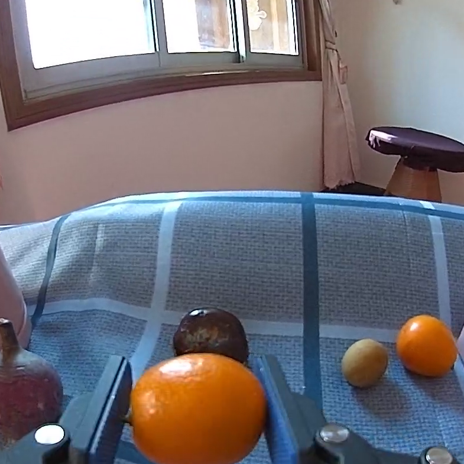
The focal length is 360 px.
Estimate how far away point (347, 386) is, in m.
0.190
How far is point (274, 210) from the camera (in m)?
0.264
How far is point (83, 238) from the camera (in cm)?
28.6
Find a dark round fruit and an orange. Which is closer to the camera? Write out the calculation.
Dark round fruit: at (207, 330), depth ≈ 20.3 cm
Orange: at (197, 407), depth ≈ 8.7 cm
Depths: 8.7 < 20.3
Closer to the camera: orange
